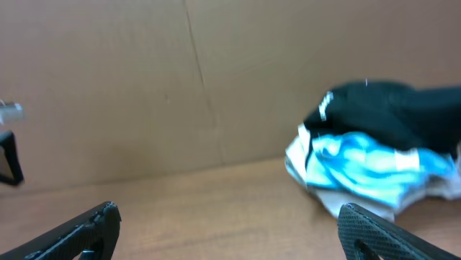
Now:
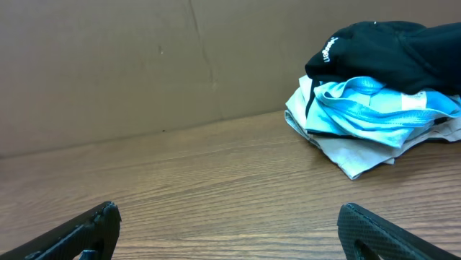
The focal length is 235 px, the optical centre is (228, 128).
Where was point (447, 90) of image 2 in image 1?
[438, 149]
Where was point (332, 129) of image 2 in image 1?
[331, 183]
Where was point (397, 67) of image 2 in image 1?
[388, 127]
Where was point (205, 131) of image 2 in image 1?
[206, 177]
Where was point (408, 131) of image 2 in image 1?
[403, 187]
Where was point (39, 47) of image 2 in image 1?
[54, 94]
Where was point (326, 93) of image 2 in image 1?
[324, 150]
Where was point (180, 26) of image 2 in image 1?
[186, 78]
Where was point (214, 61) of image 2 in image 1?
[217, 109]
